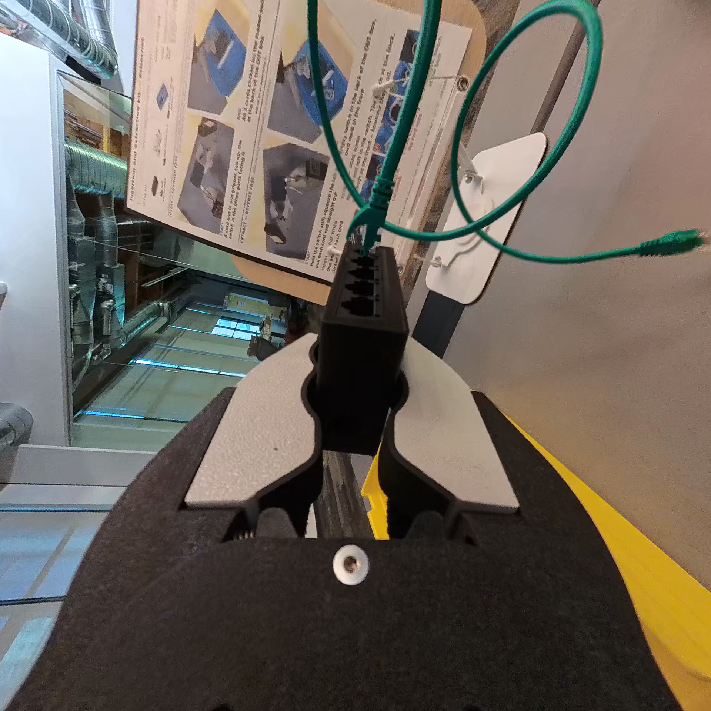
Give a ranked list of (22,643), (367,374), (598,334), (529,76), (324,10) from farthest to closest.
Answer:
(22,643) → (529,76) → (324,10) → (598,334) → (367,374)

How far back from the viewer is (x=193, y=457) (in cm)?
7.1

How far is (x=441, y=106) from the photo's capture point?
319 mm

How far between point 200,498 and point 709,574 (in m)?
0.306

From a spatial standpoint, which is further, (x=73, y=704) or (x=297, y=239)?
(x=297, y=239)

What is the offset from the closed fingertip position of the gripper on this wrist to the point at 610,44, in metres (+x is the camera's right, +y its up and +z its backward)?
(0.269, 0.319, -0.170)

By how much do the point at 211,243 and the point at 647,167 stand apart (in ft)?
1.546

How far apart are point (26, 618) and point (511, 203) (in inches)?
133.36

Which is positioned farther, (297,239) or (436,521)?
(297,239)

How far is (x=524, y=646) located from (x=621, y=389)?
11.37 inches

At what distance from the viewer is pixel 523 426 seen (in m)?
0.327

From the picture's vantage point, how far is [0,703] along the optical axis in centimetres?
163.1

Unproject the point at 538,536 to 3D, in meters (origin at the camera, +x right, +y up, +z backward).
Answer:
(0.035, -0.035, -0.057)

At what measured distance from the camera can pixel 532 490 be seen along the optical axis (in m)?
0.065

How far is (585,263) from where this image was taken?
29.6 centimetres

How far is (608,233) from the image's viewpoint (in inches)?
11.09

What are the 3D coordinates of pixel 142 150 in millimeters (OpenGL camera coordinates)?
(-304, 293, -426)

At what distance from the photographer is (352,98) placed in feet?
1.085

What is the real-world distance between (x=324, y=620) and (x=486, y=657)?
0.074 feet

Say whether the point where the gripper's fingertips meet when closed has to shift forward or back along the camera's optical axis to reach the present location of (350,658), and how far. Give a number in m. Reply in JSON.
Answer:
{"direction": "back", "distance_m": 0.104}

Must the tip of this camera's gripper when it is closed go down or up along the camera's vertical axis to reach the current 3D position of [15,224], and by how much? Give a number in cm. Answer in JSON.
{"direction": "up", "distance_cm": 88.8}

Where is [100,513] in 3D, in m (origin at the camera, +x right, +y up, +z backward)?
(-2.284, -1.413, -2.668)

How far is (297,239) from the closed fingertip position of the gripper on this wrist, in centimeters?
28.7

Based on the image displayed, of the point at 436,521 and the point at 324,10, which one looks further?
the point at 324,10

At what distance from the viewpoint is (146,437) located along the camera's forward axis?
3092 millimetres

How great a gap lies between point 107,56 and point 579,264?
371.4 cm

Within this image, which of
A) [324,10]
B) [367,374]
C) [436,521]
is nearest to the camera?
[436,521]
